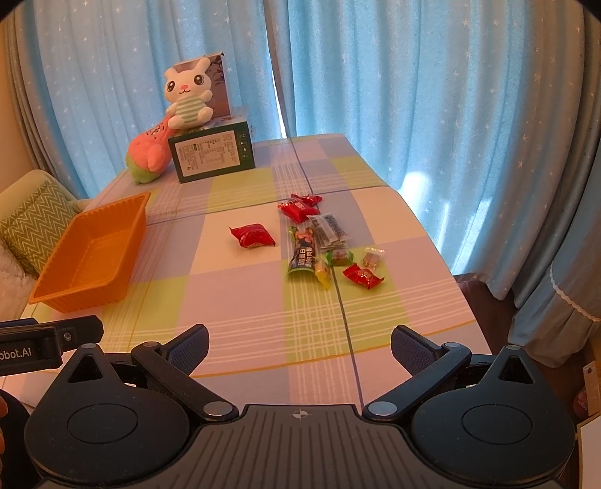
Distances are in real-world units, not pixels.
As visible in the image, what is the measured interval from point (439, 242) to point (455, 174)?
321 millimetres

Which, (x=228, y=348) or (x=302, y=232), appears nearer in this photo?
(x=228, y=348)

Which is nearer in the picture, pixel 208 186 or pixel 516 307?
pixel 208 186

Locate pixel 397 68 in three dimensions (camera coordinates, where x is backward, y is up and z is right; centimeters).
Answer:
(-68.4, 59.3, 30.4)

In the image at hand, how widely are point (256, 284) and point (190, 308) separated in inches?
3.95

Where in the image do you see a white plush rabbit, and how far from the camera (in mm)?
[188,96], 566 mm

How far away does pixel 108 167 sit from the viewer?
114.8cm

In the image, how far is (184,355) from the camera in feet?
0.315

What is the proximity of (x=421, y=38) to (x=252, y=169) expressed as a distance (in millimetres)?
681

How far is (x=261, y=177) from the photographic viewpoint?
0.641 metres

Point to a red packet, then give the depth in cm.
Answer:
[252, 236], 43.9 cm

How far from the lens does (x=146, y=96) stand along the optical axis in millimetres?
829

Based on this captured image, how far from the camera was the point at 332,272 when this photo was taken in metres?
0.403

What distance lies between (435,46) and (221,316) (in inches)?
37.91

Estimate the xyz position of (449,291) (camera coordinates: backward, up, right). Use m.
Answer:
(-0.350, -0.043, 0.207)

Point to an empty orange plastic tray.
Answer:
(53, 286)

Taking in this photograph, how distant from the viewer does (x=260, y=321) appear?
0.348 meters

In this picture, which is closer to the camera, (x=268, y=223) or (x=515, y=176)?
(x=268, y=223)

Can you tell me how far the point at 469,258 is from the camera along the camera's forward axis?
1.178 meters

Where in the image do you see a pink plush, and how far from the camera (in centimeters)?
[148, 156], 64.8 centimeters

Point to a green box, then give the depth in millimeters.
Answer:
(212, 156), 645 millimeters

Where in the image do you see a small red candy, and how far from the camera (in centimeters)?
(363,277), 36.4 centimeters

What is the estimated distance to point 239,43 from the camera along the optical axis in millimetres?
669
